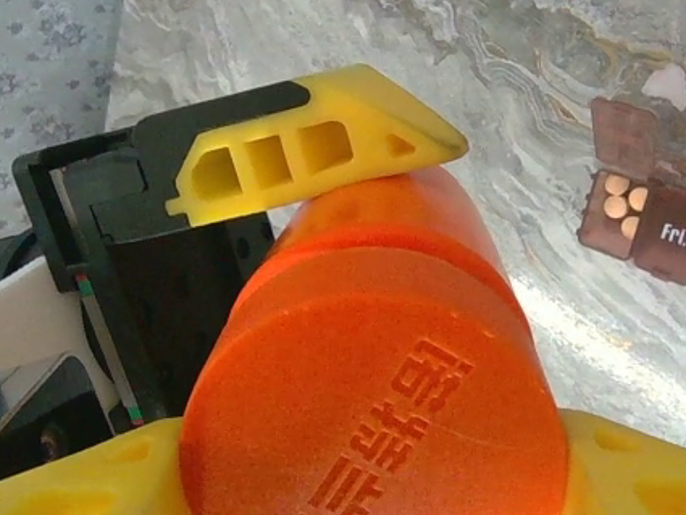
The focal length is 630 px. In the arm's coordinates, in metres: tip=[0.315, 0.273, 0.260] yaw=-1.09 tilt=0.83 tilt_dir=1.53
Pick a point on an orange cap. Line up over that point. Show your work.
Orange cap: at (372, 428)
Where the gripper would land: (372, 449)
Gap right in the image ≈ 0.011 m
Gap up in the image ≈ 0.010 m
Image right, in the arm's axes = (cos(yaw), sin(yaw)) = (cos(-1.09), sin(-1.09)) = (0.462, -0.887)
Image up, in the arm's axes = (-sin(yaw), cos(yaw)) = (0.887, 0.462)
Move = gap right · image right + gap up · image up = 0.011 · (0.462, -0.887) + 0.010 · (0.887, 0.462) = (0.014, -0.005) m
New position = tip + move = (0.315, 0.273) + (0.014, -0.005) = (0.329, 0.268) m
Distance to move = √(0.014² + (-0.005)²) = 0.015 m
Lined up to begin with (within 0.02 m)? 0.015 < 0.02, so yes
